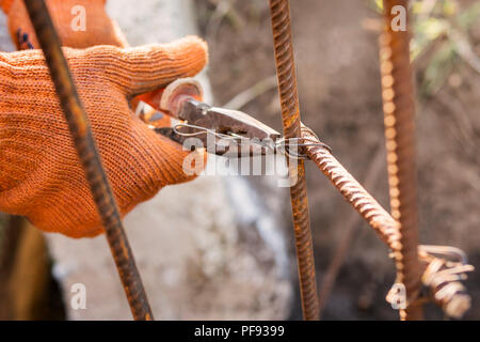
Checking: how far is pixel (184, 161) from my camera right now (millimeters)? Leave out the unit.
575
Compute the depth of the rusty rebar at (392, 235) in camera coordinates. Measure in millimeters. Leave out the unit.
459
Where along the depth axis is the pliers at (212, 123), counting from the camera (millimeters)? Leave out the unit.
565
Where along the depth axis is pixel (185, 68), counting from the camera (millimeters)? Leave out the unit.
594
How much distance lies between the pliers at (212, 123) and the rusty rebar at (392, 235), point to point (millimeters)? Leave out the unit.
175
